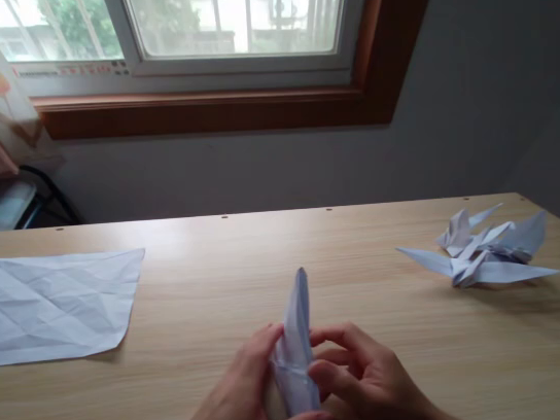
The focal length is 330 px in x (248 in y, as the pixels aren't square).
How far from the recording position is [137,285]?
39.7 cm

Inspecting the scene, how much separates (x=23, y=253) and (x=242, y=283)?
318 millimetres

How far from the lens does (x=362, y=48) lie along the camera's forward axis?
3.219 ft

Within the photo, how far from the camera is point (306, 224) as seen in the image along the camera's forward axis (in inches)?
21.20

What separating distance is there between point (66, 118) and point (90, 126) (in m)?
0.052

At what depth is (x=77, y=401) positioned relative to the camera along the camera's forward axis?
9.51 inches

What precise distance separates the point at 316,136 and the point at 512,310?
863 mm

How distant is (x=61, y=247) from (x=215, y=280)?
0.242 metres

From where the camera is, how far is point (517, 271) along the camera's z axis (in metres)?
0.380

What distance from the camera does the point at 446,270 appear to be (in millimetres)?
398

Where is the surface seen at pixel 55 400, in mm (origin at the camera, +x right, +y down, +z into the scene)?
(-198, 219, 243)

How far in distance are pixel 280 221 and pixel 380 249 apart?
0.167 m

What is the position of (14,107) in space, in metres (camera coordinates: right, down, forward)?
(-0.598, -0.293, 0.828)

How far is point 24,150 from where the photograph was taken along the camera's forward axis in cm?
88.9

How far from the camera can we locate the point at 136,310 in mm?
357

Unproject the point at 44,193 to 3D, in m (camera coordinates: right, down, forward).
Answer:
(-0.639, -0.054, 0.925)

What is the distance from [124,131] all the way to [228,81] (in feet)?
1.095

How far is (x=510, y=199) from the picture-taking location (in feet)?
2.010
